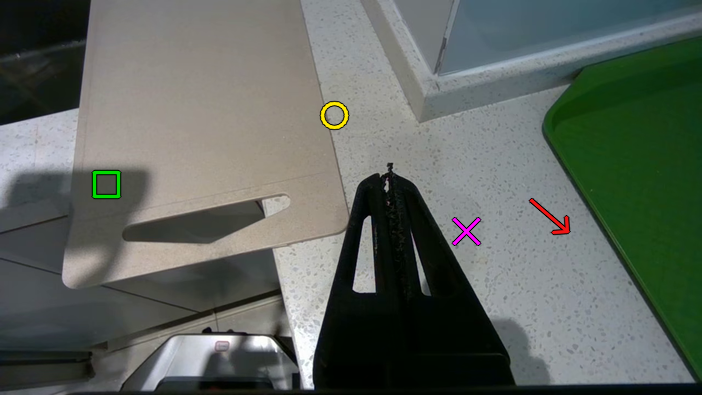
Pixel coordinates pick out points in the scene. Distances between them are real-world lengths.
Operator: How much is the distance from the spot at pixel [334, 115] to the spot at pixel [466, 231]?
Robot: About 0.172m.
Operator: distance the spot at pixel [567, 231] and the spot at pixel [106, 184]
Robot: About 0.414m.
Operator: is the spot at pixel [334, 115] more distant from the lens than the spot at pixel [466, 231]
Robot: Yep.
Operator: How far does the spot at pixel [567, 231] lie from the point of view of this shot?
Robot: About 0.295m.
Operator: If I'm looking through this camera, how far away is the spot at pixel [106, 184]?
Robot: About 0.325m.
